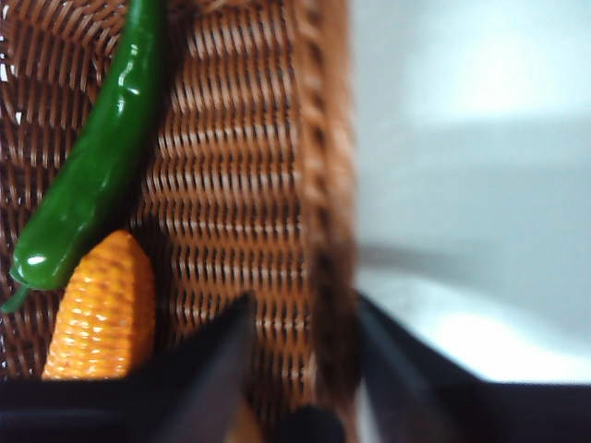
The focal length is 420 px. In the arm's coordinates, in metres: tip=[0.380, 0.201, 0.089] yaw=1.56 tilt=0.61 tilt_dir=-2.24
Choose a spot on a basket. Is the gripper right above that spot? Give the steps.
Basket: pixel (241, 207)
Going straight down, the gripper lands at: (308, 319)
Gap right in the picture ≈ -0.058 m
Gap up in the picture ≈ 0.034 m
Picture right, in the arm's axes = (cos(yaw), sin(yaw)) = (cos(1.56), sin(1.56)) = (0.011, 1.000)
Picture up, in the arm's axes = (-sin(yaw), cos(yaw)) = (-1.000, 0.011)
Move = gap right × picture right + gap up × picture up = -0.058 × (0.011, 1.000) + 0.034 × (-1.000, 0.011) = (-0.035, -0.058) m
Goal = tip + move = (0.380, 0.201) + (-0.035, -0.058) = (0.345, 0.143) m
Length of the move = √((-0.035)² + (-0.058)²) = 0.068 m
Lined up (within 0.02 m)? 0.068 ≥ 0.02, so no
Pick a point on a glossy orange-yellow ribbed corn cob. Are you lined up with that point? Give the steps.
Glossy orange-yellow ribbed corn cob: pixel (103, 336)
Going straight down, the gripper lands at: (308, 319)
Gap right in the picture ≈ -0.106 m
Gap up in the picture ≈ -0.023 m
Picture right, in the arm's axes = (cos(yaw), sin(yaw)) = (cos(1.56), sin(1.56)) = (0.011, 1.000)
Picture up, in the arm's axes = (-sin(yaw), cos(yaw)) = (-1.000, 0.011)
Move = gap right × picture right + gap up × picture up = -0.106 × (0.011, 1.000) + (-0.023) × (-1.000, 0.011) = (0.022, -0.106) m
Goal = tip + move = (0.380, 0.201) + (0.022, -0.106) = (0.402, 0.095) m
Length of the move = √(0.022² + (-0.106)²) = 0.108 m
Lined up (within 0.02 m)? 0.108 ≥ 0.02, so no
